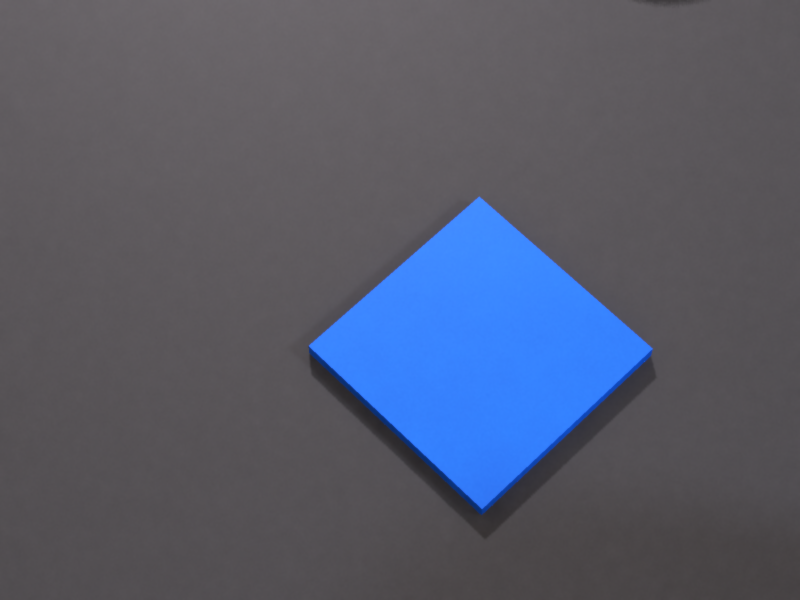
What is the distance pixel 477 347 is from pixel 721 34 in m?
0.104

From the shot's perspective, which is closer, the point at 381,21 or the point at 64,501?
the point at 64,501

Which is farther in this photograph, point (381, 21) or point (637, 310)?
point (381, 21)

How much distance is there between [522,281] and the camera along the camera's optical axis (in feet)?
1.584

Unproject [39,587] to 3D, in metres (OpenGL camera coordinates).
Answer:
(-0.077, -0.061, -0.455)

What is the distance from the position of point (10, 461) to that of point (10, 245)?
0.175 feet

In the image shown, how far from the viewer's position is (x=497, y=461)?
463 millimetres

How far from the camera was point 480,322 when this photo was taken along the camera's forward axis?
478 millimetres

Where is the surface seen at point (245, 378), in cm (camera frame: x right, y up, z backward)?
(-3.4, -1.7, -47.6)

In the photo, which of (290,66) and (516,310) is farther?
(290,66)

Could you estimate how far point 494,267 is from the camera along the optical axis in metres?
0.484

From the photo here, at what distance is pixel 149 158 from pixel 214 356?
5.4 centimetres

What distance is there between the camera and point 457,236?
19.20 inches

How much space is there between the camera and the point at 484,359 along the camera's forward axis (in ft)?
1.556

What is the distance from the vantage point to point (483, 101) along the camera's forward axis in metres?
0.508

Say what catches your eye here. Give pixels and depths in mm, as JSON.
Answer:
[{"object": "tile", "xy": [480, 354], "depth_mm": 475}]

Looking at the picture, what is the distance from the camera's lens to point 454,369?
0.473 m

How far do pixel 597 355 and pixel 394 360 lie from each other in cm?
4.5
